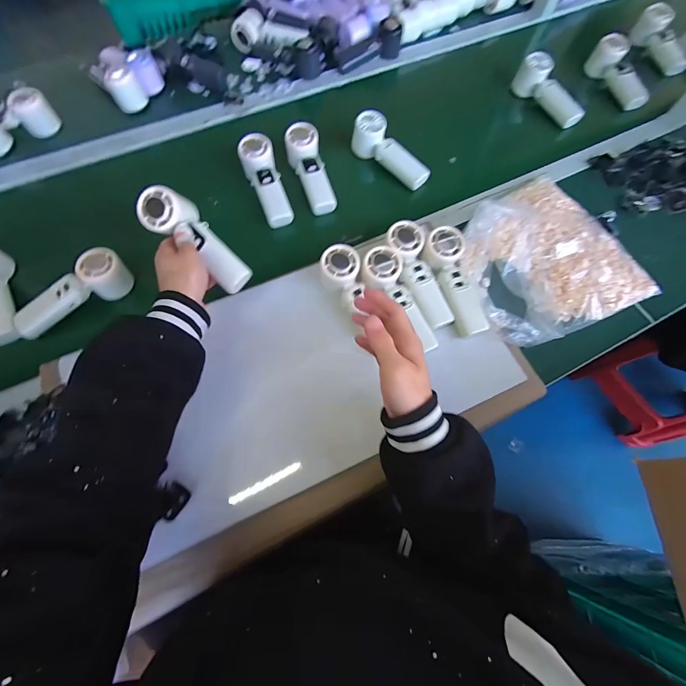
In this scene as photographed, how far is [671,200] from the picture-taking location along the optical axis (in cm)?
57.8

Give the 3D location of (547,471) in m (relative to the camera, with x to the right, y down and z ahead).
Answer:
(0.677, 0.425, 1.075)

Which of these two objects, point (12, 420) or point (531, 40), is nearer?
point (12, 420)

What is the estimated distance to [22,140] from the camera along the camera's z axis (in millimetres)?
638

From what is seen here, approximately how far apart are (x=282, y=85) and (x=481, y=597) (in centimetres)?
90.0

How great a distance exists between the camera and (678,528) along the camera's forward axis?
1.071 ft

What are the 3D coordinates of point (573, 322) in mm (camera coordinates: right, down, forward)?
(338, -30, 475)

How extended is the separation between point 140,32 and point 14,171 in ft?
1.482

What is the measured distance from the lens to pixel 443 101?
0.987 meters

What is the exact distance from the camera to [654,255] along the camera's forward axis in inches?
21.50

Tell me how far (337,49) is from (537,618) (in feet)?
3.266

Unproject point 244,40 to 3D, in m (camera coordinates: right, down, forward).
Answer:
(-0.222, -0.680, 0.730)

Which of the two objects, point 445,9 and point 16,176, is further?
point 445,9

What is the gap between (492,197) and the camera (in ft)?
1.888

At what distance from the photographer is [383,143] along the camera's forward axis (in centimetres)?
59.8

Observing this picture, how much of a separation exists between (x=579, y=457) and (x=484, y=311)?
0.935 meters

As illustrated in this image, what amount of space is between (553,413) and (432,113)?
105.3cm

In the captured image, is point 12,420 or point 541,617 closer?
point 541,617

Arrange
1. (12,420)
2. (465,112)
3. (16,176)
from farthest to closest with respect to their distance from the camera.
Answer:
(465,112)
(16,176)
(12,420)

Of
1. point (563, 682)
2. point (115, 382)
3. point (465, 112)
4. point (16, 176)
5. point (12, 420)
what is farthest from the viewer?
point (465, 112)

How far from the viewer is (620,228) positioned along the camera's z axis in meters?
0.571

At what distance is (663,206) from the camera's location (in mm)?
576

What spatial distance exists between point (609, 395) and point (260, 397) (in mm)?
1154
